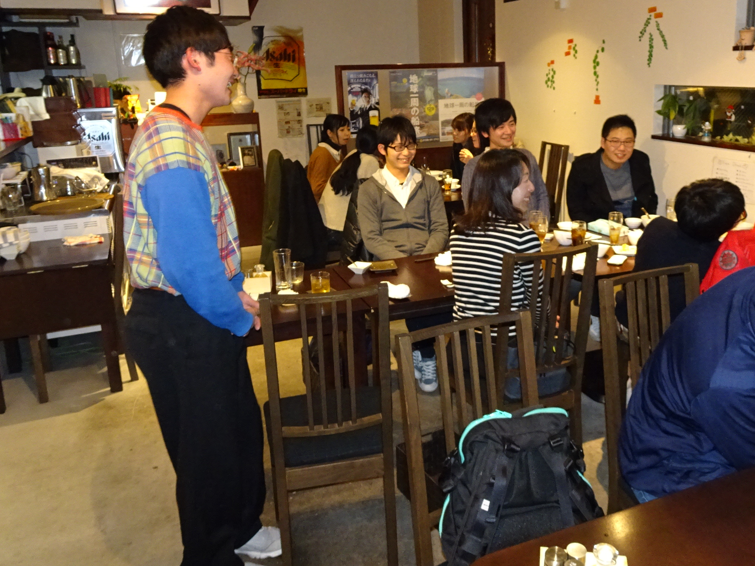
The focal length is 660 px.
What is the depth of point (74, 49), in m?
6.085
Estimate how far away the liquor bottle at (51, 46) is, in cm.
573.7
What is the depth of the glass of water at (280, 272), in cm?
273.4
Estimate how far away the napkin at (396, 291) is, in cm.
261.4
